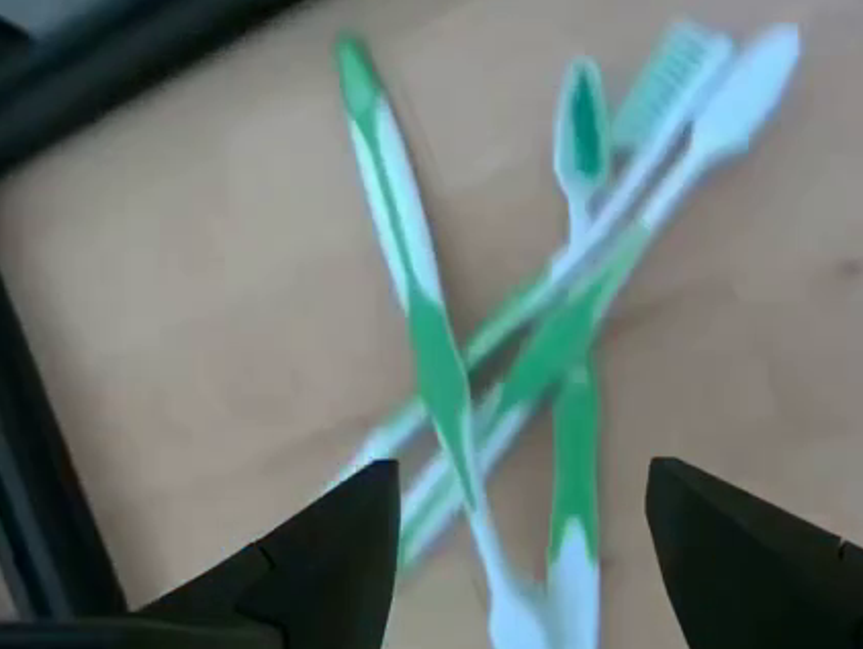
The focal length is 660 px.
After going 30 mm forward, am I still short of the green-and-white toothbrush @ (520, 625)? yes
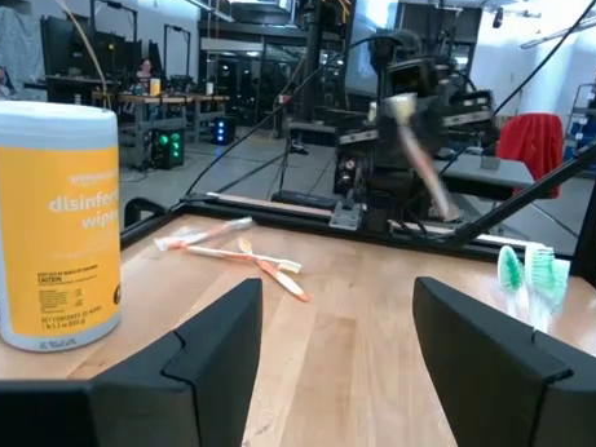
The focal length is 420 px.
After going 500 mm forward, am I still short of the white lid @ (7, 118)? no
